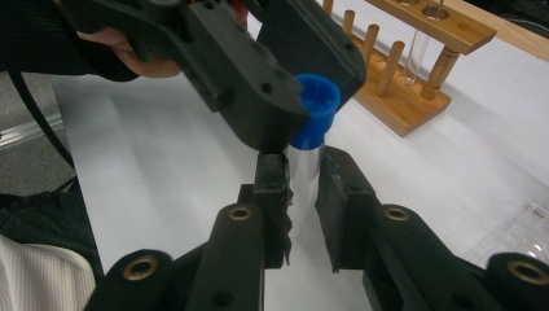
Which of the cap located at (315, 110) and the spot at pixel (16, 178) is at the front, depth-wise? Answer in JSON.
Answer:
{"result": "cap located at (315, 110)"}
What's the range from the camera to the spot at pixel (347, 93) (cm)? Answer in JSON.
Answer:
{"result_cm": 8.8}
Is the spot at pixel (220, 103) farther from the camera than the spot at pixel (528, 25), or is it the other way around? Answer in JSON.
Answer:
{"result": "spot at pixel (528, 25)"}
